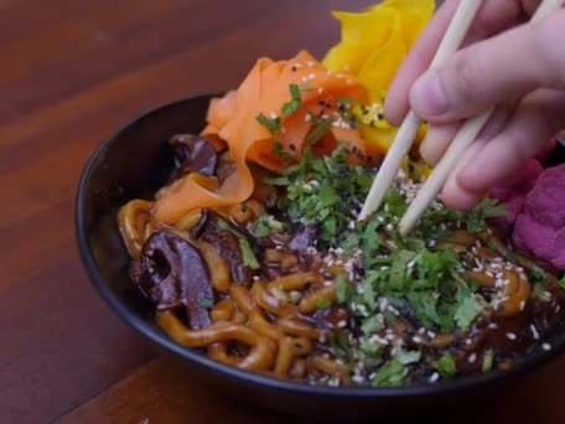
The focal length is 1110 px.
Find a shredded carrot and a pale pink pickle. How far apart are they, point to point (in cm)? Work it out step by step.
Shredded carrot: at (258, 135), depth ≈ 40.1 cm
Pale pink pickle: at (561, 213), depth ≈ 38.6 cm
Difference in the image plane ≈ 11.1 cm
Depth difference = 40.1 − 38.6 = 1.5 cm
Total distance = √(difference in the image plane² + depth difference²) = √(11.1² + 1.5²) = 11.2 cm
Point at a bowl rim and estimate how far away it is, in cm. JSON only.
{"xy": [312, 389], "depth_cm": 31.6}
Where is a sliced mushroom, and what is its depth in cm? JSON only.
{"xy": [176, 277], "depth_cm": 37.3}
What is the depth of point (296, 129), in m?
0.41
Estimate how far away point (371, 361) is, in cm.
34.9
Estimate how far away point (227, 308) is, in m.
0.37
